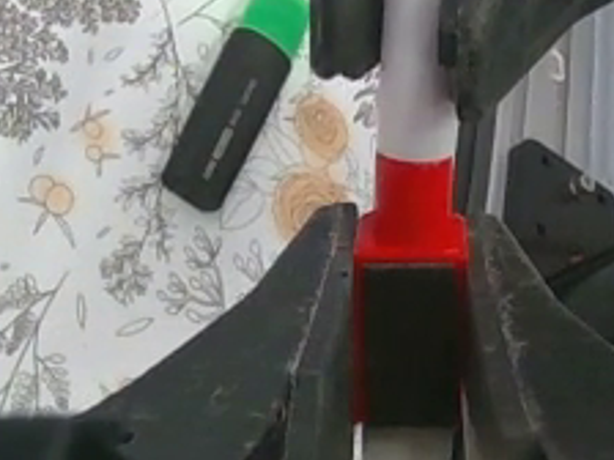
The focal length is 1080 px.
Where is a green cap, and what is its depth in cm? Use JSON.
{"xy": [272, 17], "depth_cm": 42.2}
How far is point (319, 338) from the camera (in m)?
0.096
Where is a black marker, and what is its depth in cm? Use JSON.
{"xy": [250, 72], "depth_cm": 40.3}
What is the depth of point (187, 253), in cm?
36.6
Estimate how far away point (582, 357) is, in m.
0.091
